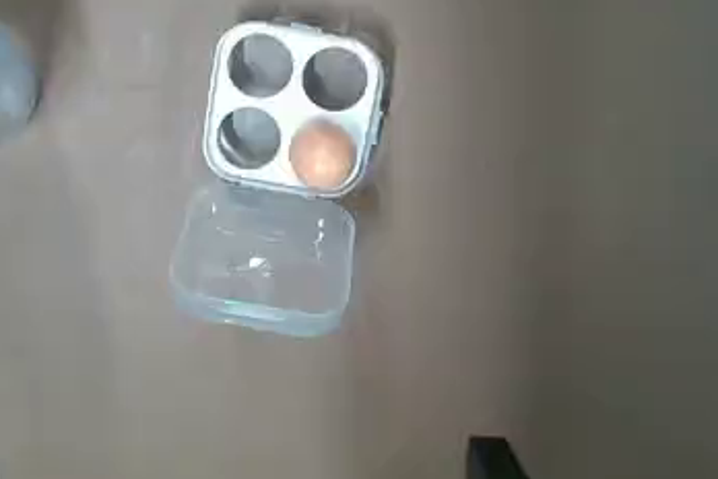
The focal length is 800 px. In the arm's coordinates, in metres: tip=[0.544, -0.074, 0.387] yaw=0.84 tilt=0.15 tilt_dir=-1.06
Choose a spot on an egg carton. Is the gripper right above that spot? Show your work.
Egg carton: pixel (281, 75)
Going straight down, the gripper lands at: (302, 117)
Error right in the picture ≈ -0.014 m
Error up in the picture ≈ 0.024 m
Picture right, in the arm's axes = (cos(yaw), sin(yaw)) = (cos(0.84), sin(0.84)) = (0.667, 0.745)
Picture up, in the arm's axes = (-sin(yaw), cos(yaw)) = (-0.745, 0.667)
Move = error right × picture right + error up × picture up = -0.014 × (0.667, 0.745) + 0.024 × (-0.745, 0.667) = (-0.027, 0.006) m
Goal = tip + move = (0.544, -0.074) + (-0.027, 0.006) = (0.517, -0.068) m
Distance to move = √((-0.027)² + 0.006²) = 0.028 m
Lined up (within 0.02 m)? 0.028 ≥ 0.02, so no
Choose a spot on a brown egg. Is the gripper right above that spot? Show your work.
Brown egg: pixel (322, 151)
Going straight down, the gripper lands at: (302, 117)
Error right in the picture ≈ 0.013 m
Error up in the picture ≈ -0.016 m
Picture right, in the arm's axes = (cos(yaw), sin(yaw)) = (cos(0.84), sin(0.84)) = (0.667, 0.745)
Picture up, in the arm's axes = (-sin(yaw), cos(yaw)) = (-0.745, 0.667)
Move = error right × picture right + error up × picture up = 0.013 × (0.667, 0.745) + (-0.016) × (-0.745, 0.667) = (0.021, -0.001) m
Goal = tip + move = (0.544, -0.074) + (0.021, -0.001) = (0.565, -0.075) m
Distance to move = √(0.021² + (-0.001)²) = 0.021 m
Lined up (within 0.02 m)? 0.021 ≥ 0.02, so no
